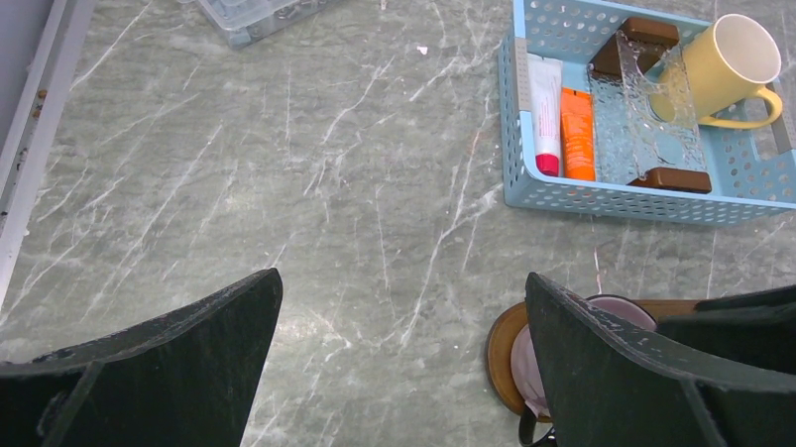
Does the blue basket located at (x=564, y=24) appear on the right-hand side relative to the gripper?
yes

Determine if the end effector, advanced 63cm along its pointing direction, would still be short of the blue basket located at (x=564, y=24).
no

